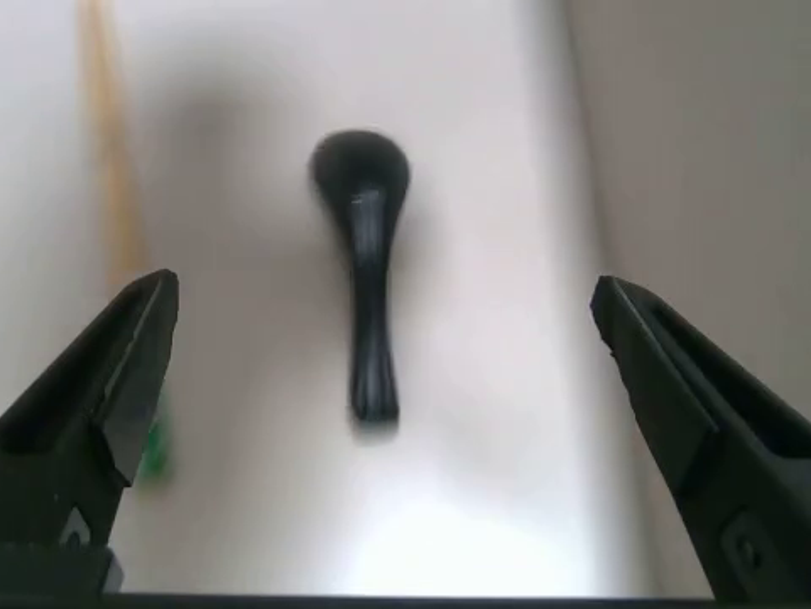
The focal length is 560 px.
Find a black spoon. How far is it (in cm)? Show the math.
Location: (372, 322)
Edge pixels: (359, 131), (359, 423)
Size in the image = 423 - 131 = 292 px
True size ≈ 13.8 cm
Distance = focal length * true size / size in the image = 560 * 13.8 / 292 = 26.5 cm
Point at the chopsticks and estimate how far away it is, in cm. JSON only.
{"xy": [112, 170], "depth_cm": 27.0}
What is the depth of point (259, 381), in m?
0.257
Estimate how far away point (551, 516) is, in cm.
24.6
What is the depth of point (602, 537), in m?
0.246
